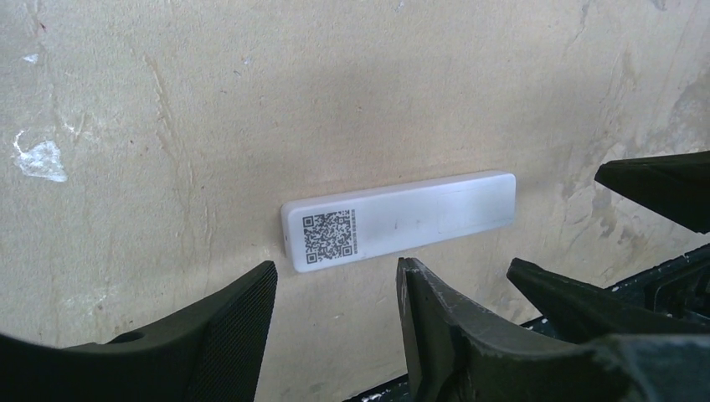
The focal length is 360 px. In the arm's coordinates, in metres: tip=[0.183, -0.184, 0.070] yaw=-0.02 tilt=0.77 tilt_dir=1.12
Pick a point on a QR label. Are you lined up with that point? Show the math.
QR label: at (329, 228)
Spot straight below the gripper: (314, 240)
Error right in the image ≈ 0.007 m
Error up in the image ≈ 0.006 m
Image right, in the arm's axes = (cos(yaw), sin(yaw)) = (cos(-0.02), sin(-0.02)) = (1.000, -0.020)
Image up, in the arm's axes = (-sin(yaw), cos(yaw)) = (0.020, 1.000)
Move = error right × image right + error up × image up = 0.007 × (1.000, -0.020) + 0.006 × (0.020, 1.000) = (0.007, 0.006) m
Target = tip + move = (0.183, -0.184) + (0.007, 0.006) = (0.190, -0.178) m
Distance to move = √(0.007² + 0.006²) = 0.009 m
Lined up (within 0.02 m)? 0.009 < 0.02, so yes
